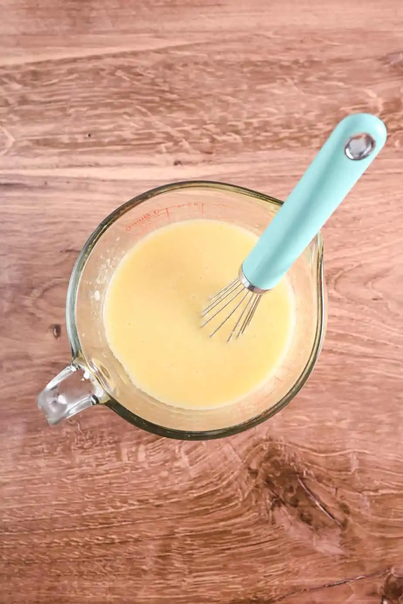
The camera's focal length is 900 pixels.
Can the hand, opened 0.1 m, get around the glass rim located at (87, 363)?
no
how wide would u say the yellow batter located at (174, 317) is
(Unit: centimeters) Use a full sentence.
A grasp on the yellow batter located at (174, 317) requires a jaw opening of about 11.8 cm.
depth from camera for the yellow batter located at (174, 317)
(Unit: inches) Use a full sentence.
The yellow batter located at (174, 317) has a depth from the camera of 22.4 in.
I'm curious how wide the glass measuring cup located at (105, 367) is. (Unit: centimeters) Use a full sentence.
The width of the glass measuring cup located at (105, 367) is 15.7 cm.
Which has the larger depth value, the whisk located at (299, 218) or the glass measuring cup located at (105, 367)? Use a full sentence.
From the camera's viewpoint, the farther of the whisk located at (299, 218) and the glass measuring cup located at (105, 367) is the glass measuring cup.
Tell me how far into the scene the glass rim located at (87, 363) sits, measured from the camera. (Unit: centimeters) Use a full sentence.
The distance between the lens and the glass rim located at (87, 363) is 52.8 cm.
